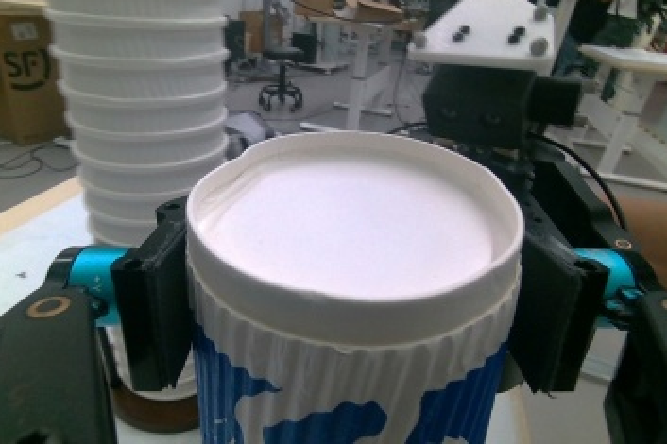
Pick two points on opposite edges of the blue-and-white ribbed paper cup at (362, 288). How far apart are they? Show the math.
True span ≈ 5.5 cm
Edge pixels: (195, 288), (516, 288)
Span in pixels = 516 - 195 = 321 px
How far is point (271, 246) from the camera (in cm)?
7.4
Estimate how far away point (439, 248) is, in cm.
7.5
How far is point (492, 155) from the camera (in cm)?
17.4
